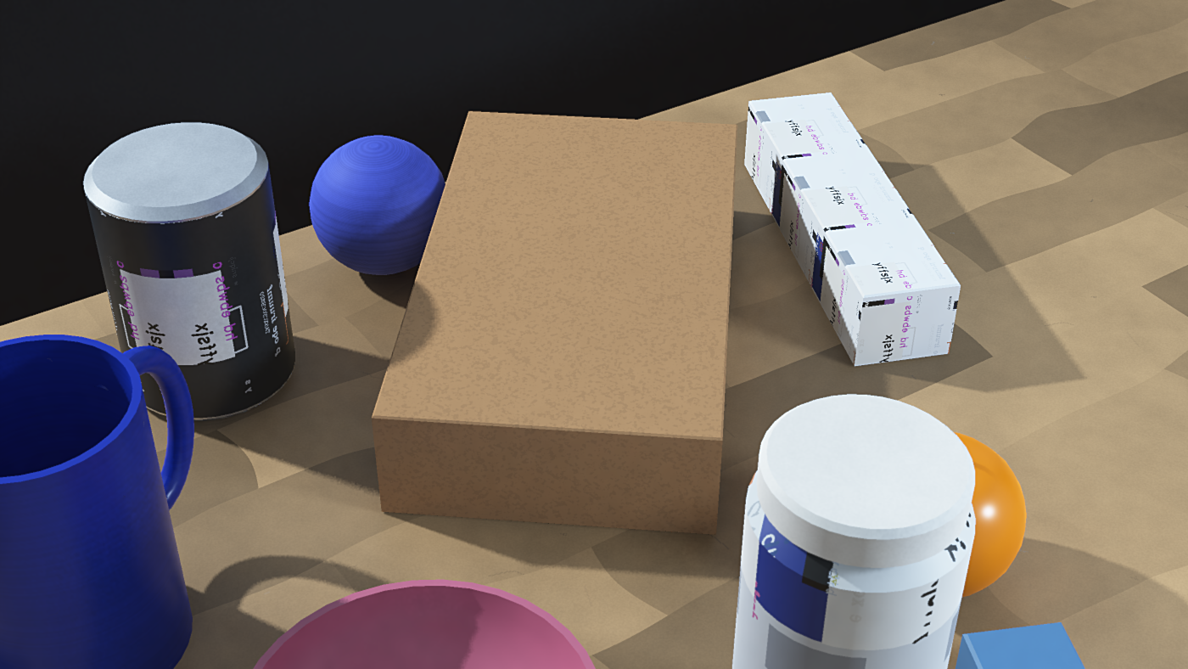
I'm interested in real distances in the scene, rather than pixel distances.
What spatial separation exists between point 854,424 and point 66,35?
71.6 cm

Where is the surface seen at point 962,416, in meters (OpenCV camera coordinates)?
(0.161, 0.036, 0.697)

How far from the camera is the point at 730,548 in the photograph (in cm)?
63.3

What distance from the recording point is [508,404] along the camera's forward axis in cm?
62.3

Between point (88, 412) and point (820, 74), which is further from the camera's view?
point (820, 74)

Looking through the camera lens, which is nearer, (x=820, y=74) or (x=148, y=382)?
(x=148, y=382)

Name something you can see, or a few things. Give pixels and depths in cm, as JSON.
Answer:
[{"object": "mug", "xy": [90, 508], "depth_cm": 51.6}, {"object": "box", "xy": [568, 328], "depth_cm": 66.1}]

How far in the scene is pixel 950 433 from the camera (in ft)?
1.533

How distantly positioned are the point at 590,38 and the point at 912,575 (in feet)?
2.831

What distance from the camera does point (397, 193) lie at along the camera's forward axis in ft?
2.420

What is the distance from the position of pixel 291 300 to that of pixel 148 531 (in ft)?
0.768

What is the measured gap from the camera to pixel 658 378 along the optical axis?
2.086 ft

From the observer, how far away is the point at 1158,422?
0.694m

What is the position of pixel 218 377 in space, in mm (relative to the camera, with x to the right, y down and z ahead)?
(-159, 18, 676)

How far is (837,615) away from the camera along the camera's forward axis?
452 mm

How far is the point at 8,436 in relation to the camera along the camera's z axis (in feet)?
1.878

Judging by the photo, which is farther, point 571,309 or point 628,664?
point 571,309

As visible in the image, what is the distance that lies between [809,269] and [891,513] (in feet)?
1.116
